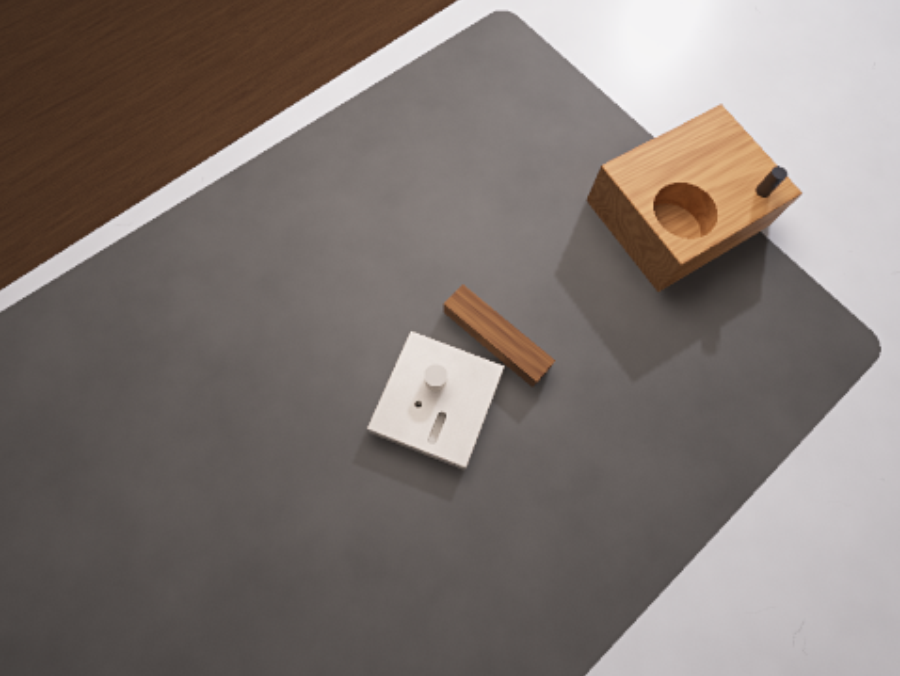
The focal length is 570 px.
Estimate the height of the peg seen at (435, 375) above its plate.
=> 11mm
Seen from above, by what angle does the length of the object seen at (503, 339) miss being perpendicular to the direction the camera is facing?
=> 42 degrees
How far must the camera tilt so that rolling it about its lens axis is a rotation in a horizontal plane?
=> 21 degrees
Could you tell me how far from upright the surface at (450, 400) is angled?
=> 89 degrees
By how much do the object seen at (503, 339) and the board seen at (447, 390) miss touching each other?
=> 5mm
